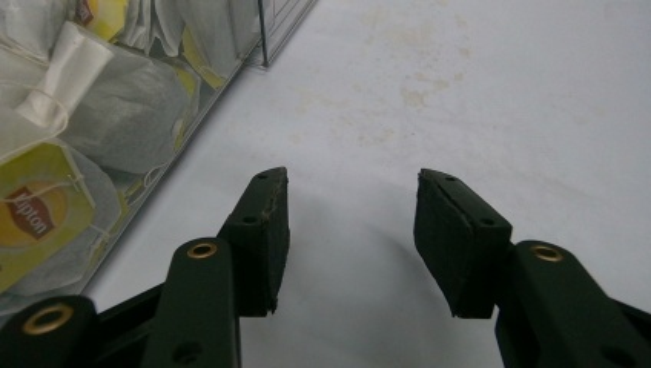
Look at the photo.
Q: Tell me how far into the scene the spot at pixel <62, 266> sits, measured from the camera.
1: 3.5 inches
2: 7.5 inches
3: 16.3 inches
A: 1
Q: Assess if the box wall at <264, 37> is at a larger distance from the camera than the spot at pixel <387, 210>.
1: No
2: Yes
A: 2
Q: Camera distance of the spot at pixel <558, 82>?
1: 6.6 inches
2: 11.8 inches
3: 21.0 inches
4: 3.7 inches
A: 1
